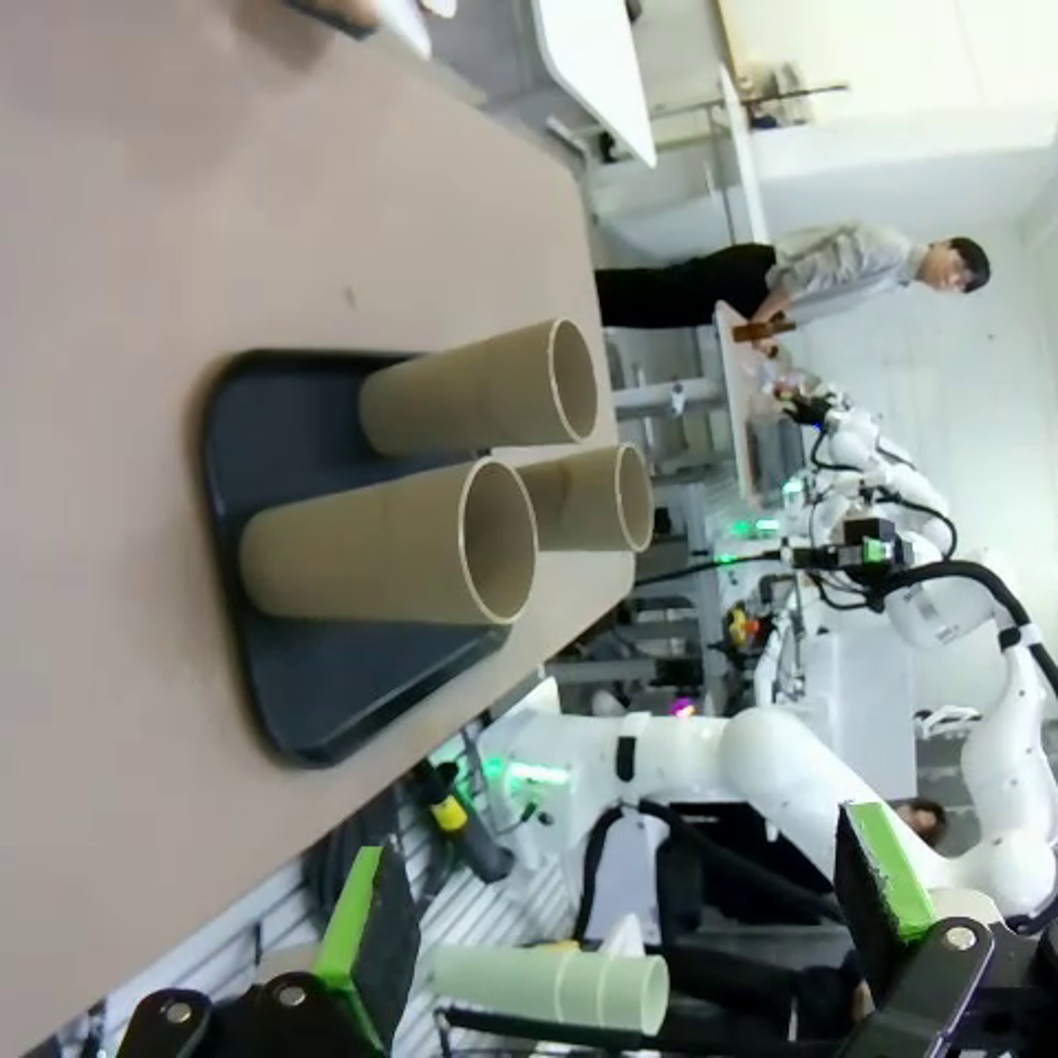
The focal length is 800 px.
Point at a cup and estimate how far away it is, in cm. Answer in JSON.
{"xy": [437, 545], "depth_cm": 37.7}
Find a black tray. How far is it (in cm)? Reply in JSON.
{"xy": [281, 441], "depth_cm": 48.4}
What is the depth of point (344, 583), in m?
0.408
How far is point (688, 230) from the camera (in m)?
3.891
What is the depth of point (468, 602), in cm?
38.4
